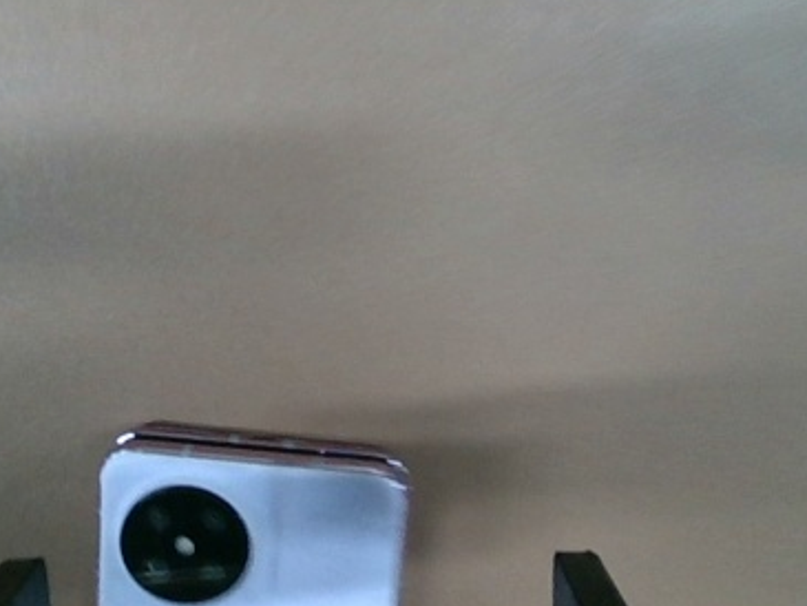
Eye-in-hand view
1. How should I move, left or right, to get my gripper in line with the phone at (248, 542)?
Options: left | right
left
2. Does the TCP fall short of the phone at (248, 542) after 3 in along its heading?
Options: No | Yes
No
